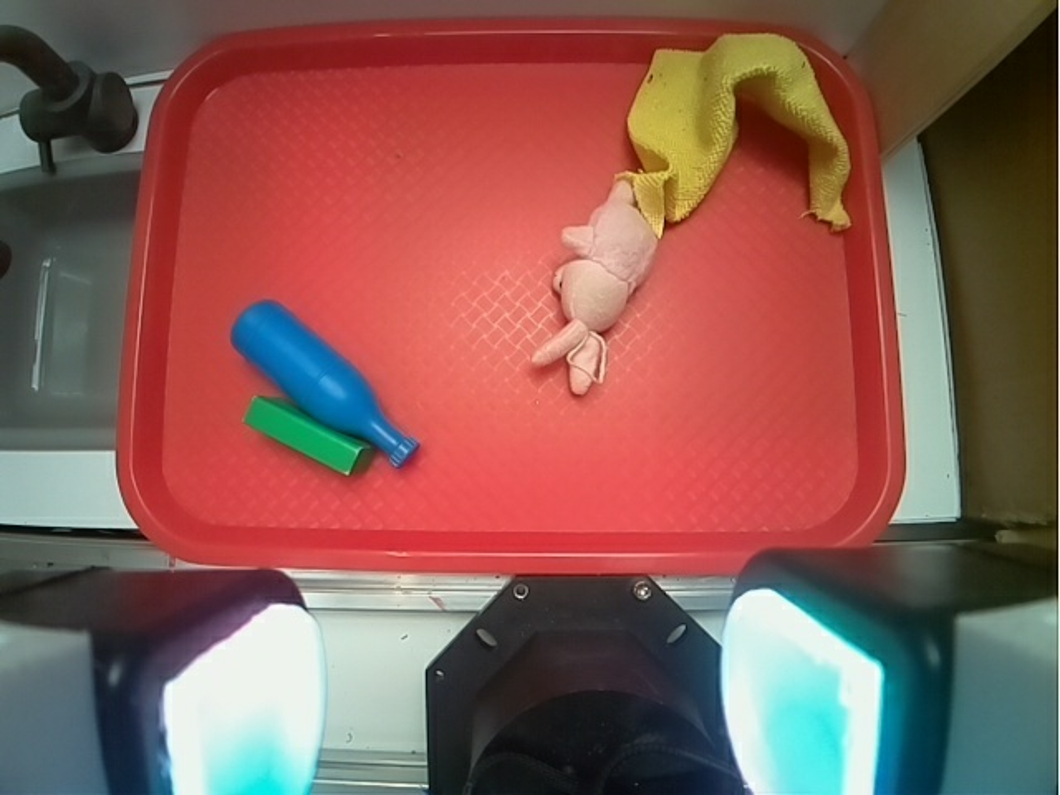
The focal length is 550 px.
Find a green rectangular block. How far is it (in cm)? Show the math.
Position in the image: (303, 434)
Endpoints: (251, 405), (358, 461)
Apparent size = √((358 - 251)² + (461 - 405)²) = 121 px
Physical size ≈ 6.9 cm
Distance from the camera = focal length × physical size / apparent size = 550 × 6.9 / 121 = 31.4 cm
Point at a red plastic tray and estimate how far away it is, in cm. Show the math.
Position in the image: (499, 547)
Endpoints: (130, 297), (891, 297)
Apparent size = 891 - 130 = 761 px
Physical size ≈ 45.0 cm
Distance from the camera = focal length × physical size / apparent size = 550 × 45.0 / 761 = 32.5 cm
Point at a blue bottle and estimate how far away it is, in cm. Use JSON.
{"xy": [315, 380], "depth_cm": 29.0}
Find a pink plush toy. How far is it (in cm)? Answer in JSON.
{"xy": [595, 285], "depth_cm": 29.3}
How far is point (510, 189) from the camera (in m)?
0.330
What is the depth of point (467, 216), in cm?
32.9
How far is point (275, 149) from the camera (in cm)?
33.6
